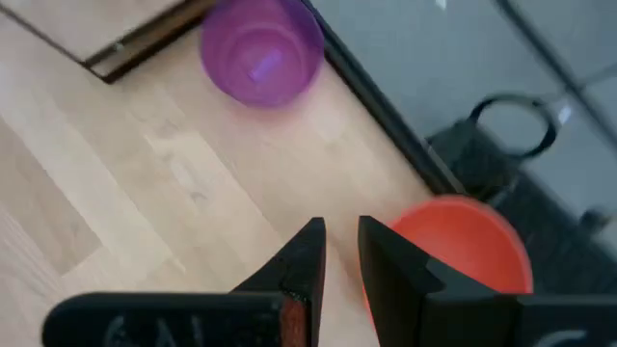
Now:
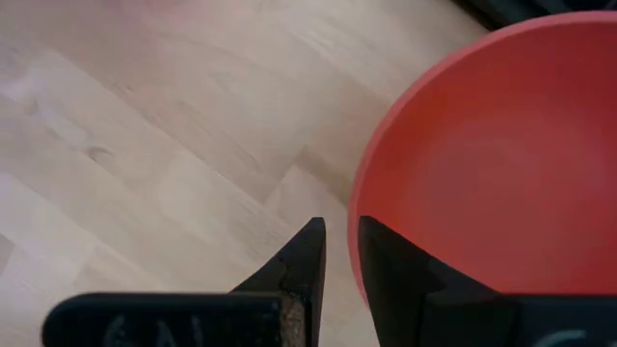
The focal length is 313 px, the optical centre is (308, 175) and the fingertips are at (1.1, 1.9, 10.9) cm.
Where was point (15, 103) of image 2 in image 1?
[155, 152]
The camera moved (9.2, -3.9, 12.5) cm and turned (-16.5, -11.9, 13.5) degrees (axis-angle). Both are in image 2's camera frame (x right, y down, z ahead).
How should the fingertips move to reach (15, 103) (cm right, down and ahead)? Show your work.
Same point in image 1: (155, 152)
Lens distortion: small
Corrected for the turn = (155, 152) rotated by (16.5, 11.9, -13.5) degrees = (212, 92)
Disparity in x = 212 - 15 = 197 px
Pixels from centre = 212 - 308 = -96 px
Depth = (focal length * move right - pixels from centre * move ahead) / disparity = (313 * 9.2 - (-96) * 12.5) / 197 = (2879.6 - (-1200)) / 197 = 4079.6 / 197 = 20.7 cm
Right of the camera: about -19.6 cm
Down from the camera: about -4.8 cm
Offset = (right, down, depth) - fingertips = (-19.6, -4.8, 20.7) - (1.1, 1.9, 10.9) = (-20.7, -6.7, 9.8) cm
Between the fingers? no
